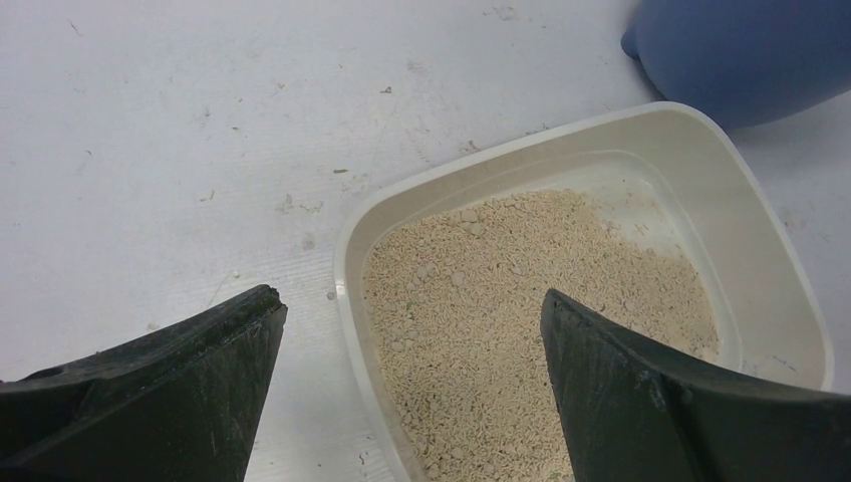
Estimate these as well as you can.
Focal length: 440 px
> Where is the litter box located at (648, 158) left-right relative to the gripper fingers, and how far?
right 22.0cm
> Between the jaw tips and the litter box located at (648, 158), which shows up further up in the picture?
the litter box located at (648, 158)
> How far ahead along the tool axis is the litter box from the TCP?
25.1cm
